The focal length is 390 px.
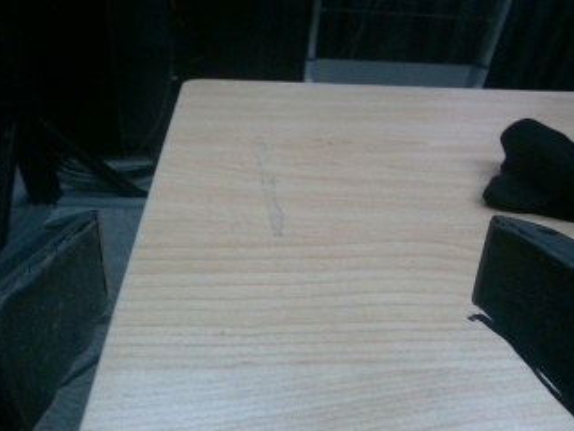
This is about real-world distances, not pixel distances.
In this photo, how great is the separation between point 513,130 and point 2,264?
33.0 centimetres

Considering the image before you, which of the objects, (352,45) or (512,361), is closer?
(512,361)

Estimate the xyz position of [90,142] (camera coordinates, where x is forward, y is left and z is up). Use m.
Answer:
(1.189, 0.629, 0.233)

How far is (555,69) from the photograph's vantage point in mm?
1817

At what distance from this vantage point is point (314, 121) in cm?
38.8

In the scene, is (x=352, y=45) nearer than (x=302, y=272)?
No

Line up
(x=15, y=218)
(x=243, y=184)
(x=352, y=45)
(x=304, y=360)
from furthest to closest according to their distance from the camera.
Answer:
(x=352, y=45) > (x=15, y=218) > (x=243, y=184) > (x=304, y=360)

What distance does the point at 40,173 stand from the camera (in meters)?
1.05

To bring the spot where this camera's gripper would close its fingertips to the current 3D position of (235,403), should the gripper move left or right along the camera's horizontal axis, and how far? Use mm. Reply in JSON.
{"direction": "left", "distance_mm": 18}

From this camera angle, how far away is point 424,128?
39.8 centimetres

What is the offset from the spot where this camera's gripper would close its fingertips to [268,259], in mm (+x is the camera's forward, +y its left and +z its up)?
(89, 11, -16)

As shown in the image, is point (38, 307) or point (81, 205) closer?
point (38, 307)

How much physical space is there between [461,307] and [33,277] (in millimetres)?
179

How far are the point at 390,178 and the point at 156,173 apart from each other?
17.1 centimetres

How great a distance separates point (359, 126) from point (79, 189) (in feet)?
3.44

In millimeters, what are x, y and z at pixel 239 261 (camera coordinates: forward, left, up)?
(198, 25, -23)

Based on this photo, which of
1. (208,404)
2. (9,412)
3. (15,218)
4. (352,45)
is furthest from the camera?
(352,45)

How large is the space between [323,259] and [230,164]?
4.74 inches

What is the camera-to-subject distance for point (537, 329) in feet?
0.26

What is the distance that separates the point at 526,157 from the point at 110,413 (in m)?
0.29

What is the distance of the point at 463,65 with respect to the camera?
1641mm

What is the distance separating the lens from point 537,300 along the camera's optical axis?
78 mm

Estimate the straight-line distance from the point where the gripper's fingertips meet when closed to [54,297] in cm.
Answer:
6.3

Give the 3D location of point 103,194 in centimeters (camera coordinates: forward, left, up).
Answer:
(116.4, 57.4, 6.5)

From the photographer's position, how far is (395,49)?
1.60 meters

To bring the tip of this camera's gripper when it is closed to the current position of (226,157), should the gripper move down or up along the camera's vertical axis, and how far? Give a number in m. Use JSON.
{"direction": "up", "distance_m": 0.052}

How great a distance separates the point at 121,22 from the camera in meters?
1.06
